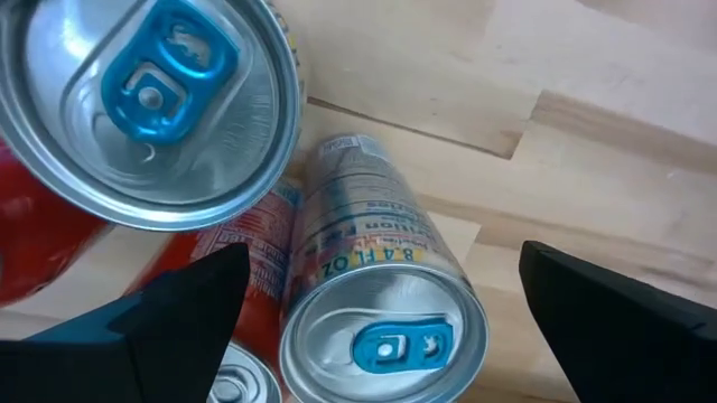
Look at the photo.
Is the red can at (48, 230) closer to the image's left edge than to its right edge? yes
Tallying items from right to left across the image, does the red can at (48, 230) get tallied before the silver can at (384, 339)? no
